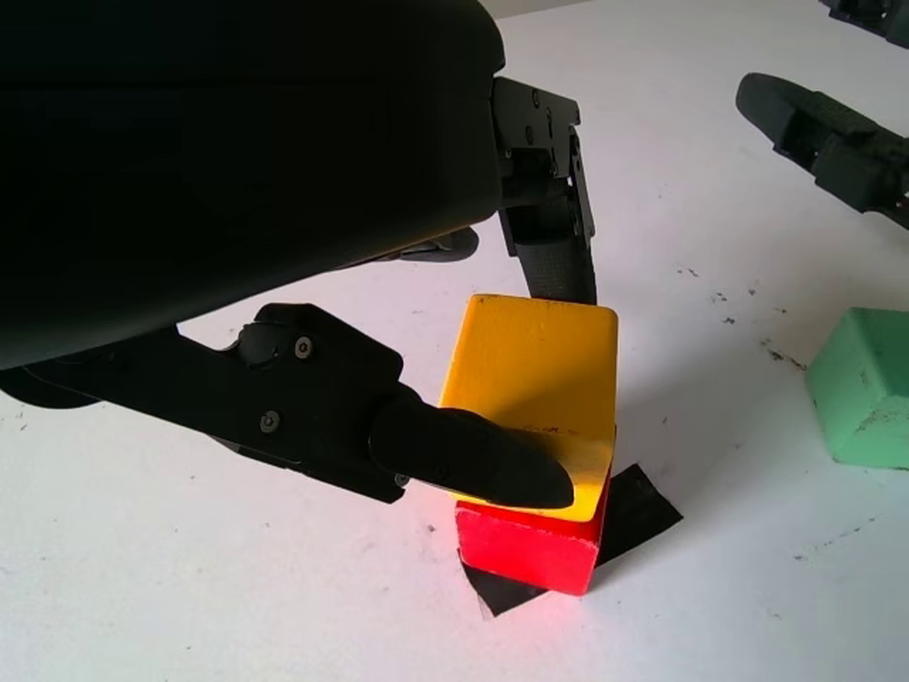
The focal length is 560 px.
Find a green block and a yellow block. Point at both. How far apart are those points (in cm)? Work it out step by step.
Green block: at (859, 372), depth ≈ 21.1 cm
Yellow block: at (531, 368), depth ≈ 14.5 cm
Gap across the image ≈ 13.5 cm
Depth gap = 21.1 − 14.5 = 6.6 cm
Distance = √(gap across the image² + depth gap²) = √(13.5² + 6.6²) = 15.0 cm
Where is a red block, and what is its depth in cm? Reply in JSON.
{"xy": [529, 547], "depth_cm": 18.1}
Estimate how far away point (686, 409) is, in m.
0.247
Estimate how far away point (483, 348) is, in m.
0.151
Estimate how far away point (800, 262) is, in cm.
30.2
